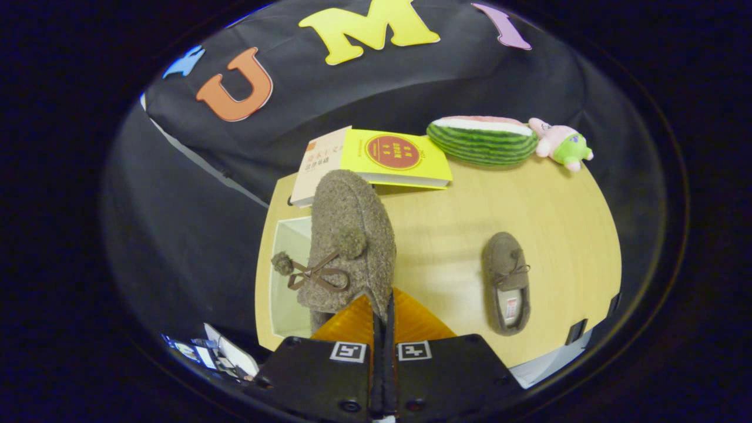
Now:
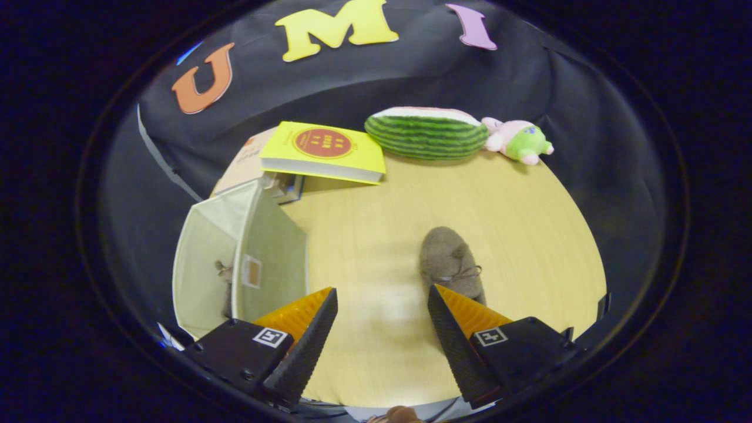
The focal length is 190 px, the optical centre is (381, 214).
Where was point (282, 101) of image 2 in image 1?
[336, 105]
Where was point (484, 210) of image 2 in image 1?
[533, 214]
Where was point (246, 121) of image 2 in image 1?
[300, 125]
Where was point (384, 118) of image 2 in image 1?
[448, 129]
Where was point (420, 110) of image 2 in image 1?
[480, 121]
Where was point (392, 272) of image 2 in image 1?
[462, 268]
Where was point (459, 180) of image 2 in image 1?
[513, 185]
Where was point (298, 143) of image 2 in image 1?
[372, 153]
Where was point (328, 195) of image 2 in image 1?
[402, 199]
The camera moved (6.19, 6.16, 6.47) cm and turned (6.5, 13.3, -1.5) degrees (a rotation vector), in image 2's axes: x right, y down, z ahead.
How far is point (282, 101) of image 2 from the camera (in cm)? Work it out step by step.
In image 1: (336, 105)
Lens distortion: too large to triangulate
Depth ~ 45.1 cm
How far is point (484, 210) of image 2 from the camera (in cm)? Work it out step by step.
In image 1: (533, 214)
Lens distortion: too large to triangulate
Depth ~ 34.8 cm
